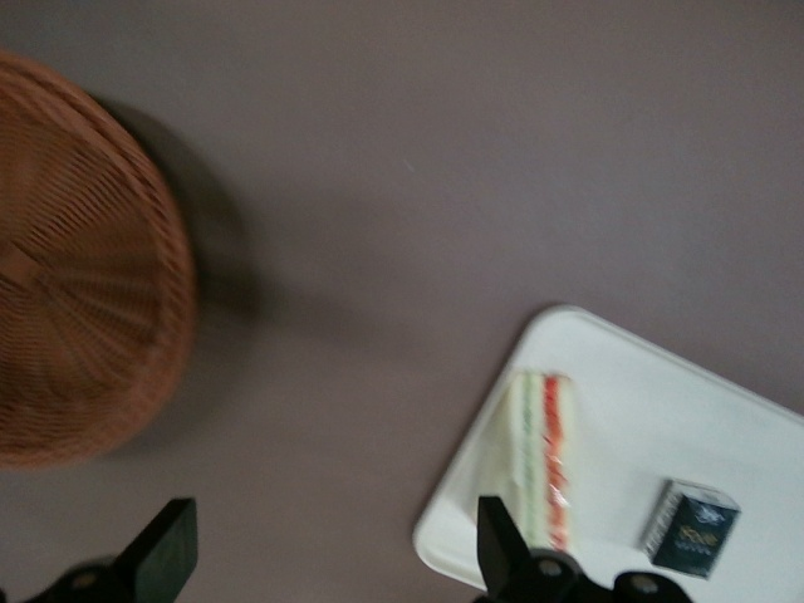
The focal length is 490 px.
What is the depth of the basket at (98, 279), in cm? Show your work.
Actual size ≈ 24.5 cm
Edge pixels: (97, 106), (97, 454)
Size in pixels = 454 − 106 = 348 px
Depth = focal length × actual size / size in pixels = 490 × 24.5 / 348 = 34.5 cm
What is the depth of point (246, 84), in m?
0.355
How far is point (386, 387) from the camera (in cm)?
40.4
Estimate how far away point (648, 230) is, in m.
0.376
